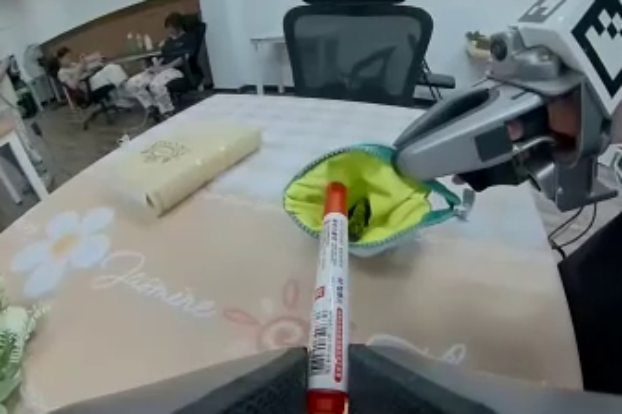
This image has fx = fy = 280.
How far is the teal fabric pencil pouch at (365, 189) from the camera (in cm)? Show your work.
Real span ≈ 7.4 cm
Edges: (346, 146), (390, 244)
Apparent span = √((390 − 346)² + (244 − 146)²) = 107 px
Depth = focal length × real span / apparent span = 280 × 7.4 / 107 = 19.4 cm
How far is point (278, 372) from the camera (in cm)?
8.9
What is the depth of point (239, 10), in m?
2.841
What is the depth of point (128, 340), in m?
0.218
